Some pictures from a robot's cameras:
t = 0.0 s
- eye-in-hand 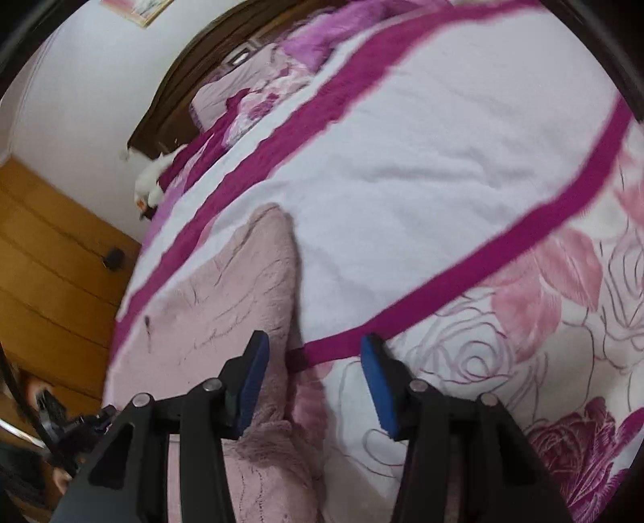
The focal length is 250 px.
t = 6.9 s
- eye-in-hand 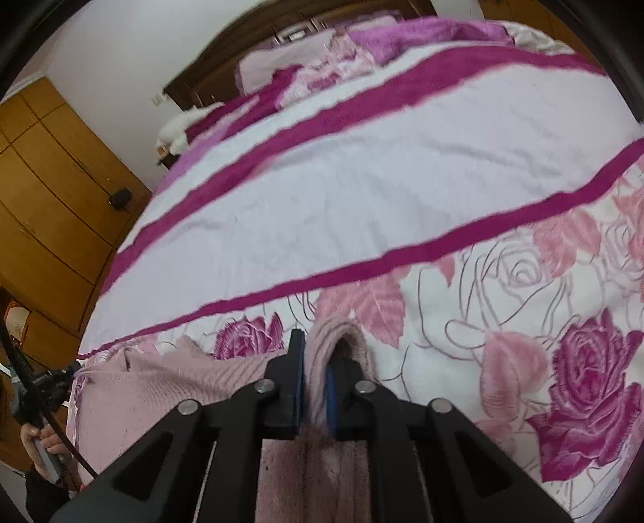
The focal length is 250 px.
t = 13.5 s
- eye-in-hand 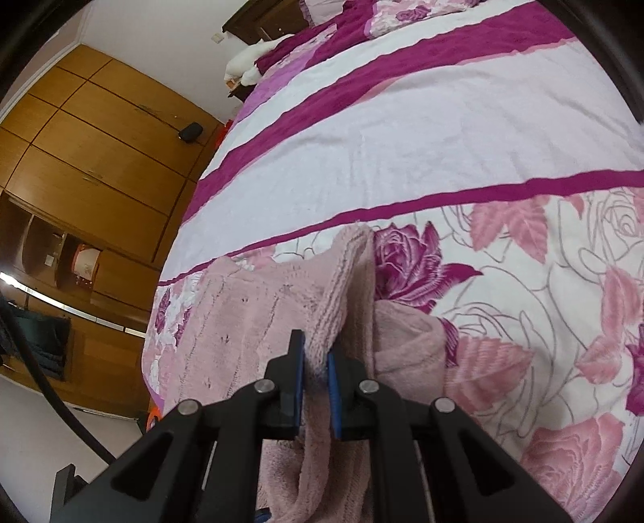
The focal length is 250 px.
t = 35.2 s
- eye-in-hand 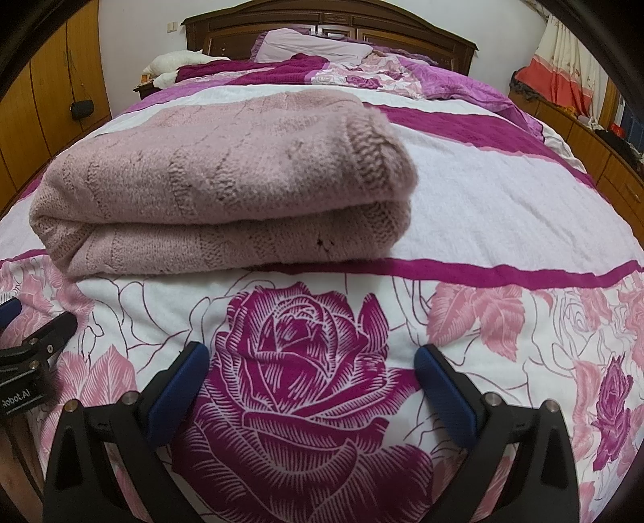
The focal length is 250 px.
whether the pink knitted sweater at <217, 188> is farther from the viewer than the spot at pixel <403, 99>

Nope

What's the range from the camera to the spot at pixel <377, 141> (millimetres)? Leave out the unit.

75

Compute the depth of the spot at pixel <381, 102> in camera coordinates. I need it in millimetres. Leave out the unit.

364

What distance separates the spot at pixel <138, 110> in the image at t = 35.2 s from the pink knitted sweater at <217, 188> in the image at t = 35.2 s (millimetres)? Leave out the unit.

873

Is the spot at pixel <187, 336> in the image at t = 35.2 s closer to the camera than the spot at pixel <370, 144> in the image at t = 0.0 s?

Yep

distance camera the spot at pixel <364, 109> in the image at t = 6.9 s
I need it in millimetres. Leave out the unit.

293

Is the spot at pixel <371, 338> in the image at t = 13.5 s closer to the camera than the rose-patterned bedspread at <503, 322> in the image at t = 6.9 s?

Nope

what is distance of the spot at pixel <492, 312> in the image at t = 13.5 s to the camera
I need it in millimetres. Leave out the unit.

114

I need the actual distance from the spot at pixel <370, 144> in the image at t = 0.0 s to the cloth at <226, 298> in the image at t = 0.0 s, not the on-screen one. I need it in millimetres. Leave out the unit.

159

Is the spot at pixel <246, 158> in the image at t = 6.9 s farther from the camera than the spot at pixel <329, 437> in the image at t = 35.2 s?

Yep

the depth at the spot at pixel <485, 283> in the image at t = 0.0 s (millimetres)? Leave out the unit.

79

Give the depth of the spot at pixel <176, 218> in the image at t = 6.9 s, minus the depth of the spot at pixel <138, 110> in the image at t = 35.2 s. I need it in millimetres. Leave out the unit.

-93

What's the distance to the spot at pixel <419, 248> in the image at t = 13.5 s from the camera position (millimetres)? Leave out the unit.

170

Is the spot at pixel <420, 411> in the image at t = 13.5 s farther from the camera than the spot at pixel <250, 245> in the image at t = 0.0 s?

Nope

